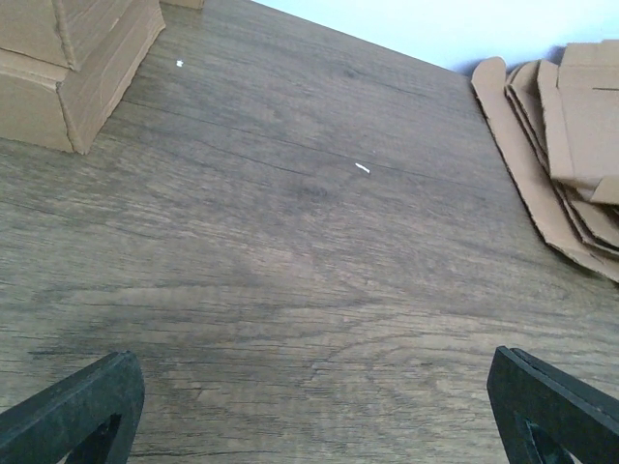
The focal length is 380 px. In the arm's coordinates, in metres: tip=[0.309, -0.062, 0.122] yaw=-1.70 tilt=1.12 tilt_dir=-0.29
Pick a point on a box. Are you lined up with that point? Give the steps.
Box: at (56, 106)
Spot straight below the gripper: (241, 445)
Gap right in the picture ≈ -0.129 m
Gap up in the picture ≈ 0.156 m
Picture right, in the arm's axes = (cos(yaw), sin(yaw)) = (cos(-1.70), sin(-1.70)) = (-0.129, -0.992)
Picture up, in the arm's axes = (-sin(yaw), cos(yaw)) = (0.992, -0.129)
Move = gap right * picture right + gap up * picture up = -0.129 * (-0.129, -0.992) + 0.156 * (0.992, -0.129) = (0.171, 0.108) m
New position = tip + move = (0.309, -0.062) + (0.171, 0.108) = (0.480, 0.046) m
Distance to move = sqrt(0.171^2 + 0.108^2) = 0.202 m
Lined up (within 0.02 m)? 0.202 >= 0.02, so no
